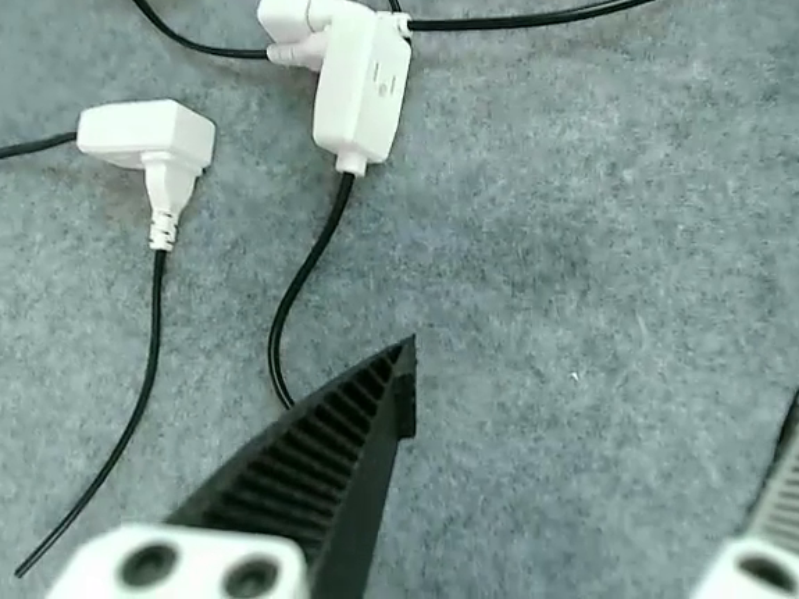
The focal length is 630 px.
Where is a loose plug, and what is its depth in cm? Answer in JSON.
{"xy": [146, 136], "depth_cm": 24.2}
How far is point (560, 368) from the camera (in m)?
0.202
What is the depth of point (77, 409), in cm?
25.4
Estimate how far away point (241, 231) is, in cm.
25.2
